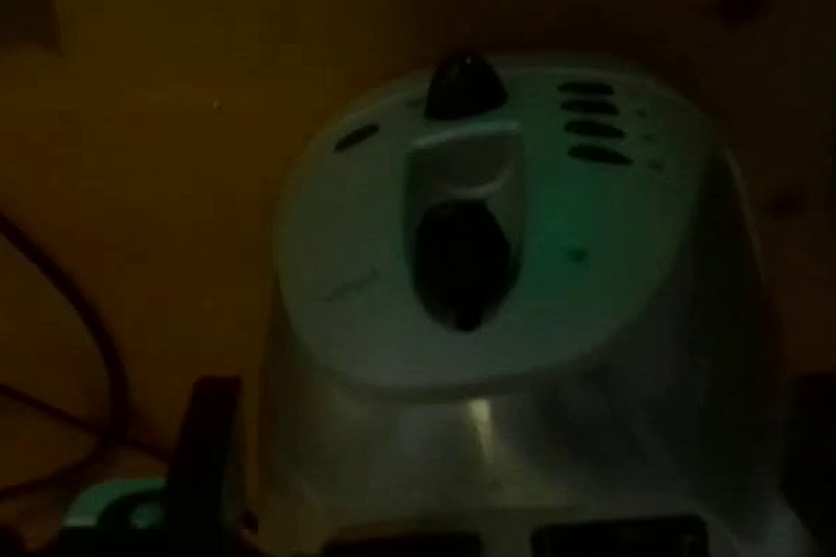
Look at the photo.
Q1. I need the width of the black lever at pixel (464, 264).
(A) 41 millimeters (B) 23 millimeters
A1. B

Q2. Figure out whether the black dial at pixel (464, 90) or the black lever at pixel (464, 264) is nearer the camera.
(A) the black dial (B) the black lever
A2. B

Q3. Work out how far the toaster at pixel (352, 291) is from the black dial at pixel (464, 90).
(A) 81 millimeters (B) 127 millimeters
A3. A

